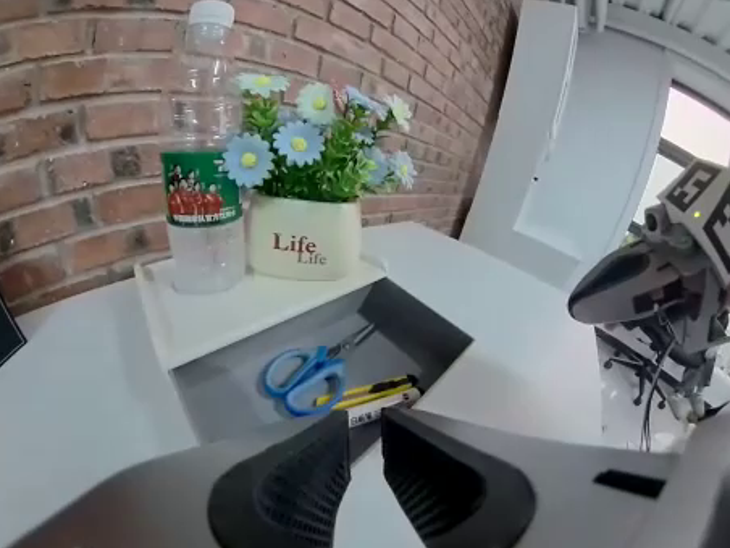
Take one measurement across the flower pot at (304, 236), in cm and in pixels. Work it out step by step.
Real size ≈ 7.6 cm
Edges: (299, 280), (307, 200)
Size in the image = √((307 - 299)² + (280 - 200)²) = 80 px
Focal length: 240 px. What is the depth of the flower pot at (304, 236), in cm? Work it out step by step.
Depth = focal length · real size / size in the image = 240 · 7.6 / 80 = 22.8 cm
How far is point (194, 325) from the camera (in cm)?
16.1
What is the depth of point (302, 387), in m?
0.20
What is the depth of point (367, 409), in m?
0.19
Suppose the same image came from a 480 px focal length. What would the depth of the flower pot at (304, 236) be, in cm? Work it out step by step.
Depth = focal length · real size / size in the image = 480 · 7.6 / 80 = 45.6 cm
